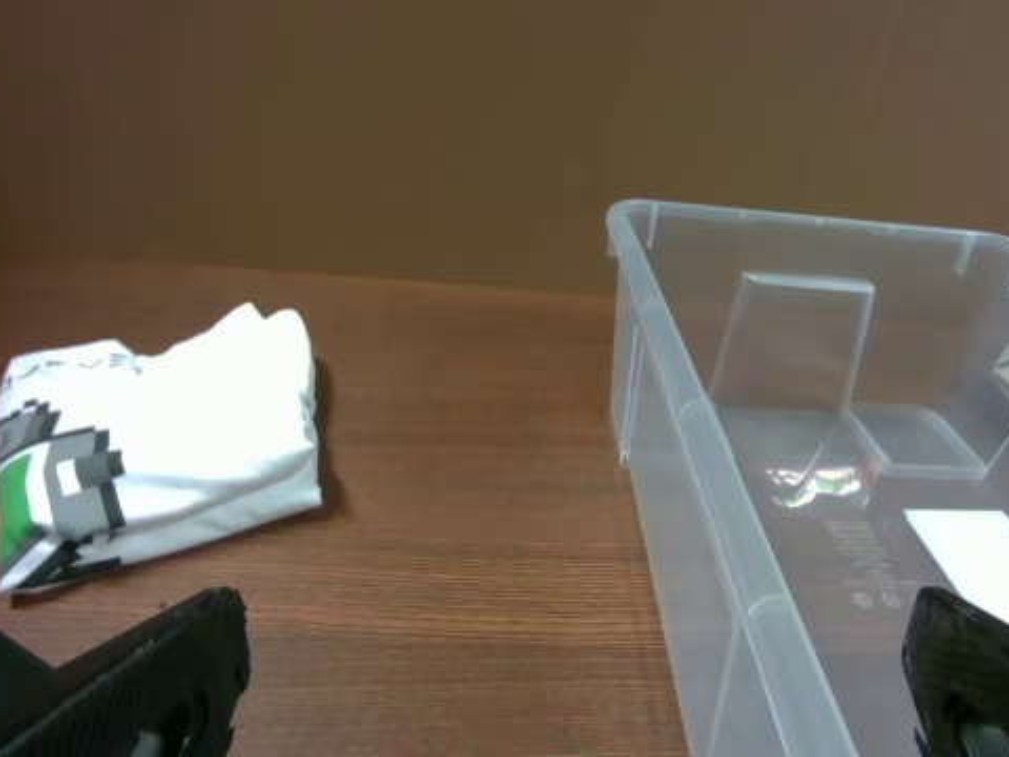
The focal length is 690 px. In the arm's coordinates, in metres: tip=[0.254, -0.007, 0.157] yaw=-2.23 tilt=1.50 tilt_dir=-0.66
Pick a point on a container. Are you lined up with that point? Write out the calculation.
Container: at (871, 453)
Going straight down, the gripper lands: below the image
Gap right in the image ≈ 0.205 m
Gap up in the image ≈ 0.292 m
Image right, in the arm's axes = (cos(yaw), sin(yaw)) = (cos(-2.23), sin(-2.23)) = (-0.612, -0.790)
Image up, in the arm's axes = (-sin(yaw), cos(yaw)) = (0.790, -0.612)
Move = gap right × image right + gap up × image up = 0.205 × (-0.612, -0.790) + 0.292 × (0.790, -0.612) = (0.105, -0.341) m
Goal = tip + move = (0.254, -0.007) + (0.105, -0.341) = (0.359, -0.348) m
Distance to move = √(0.105² + (-0.341)²) = 0.357 m
Lined up (within 0.02 m)? 0.357 ≥ 0.02, so no
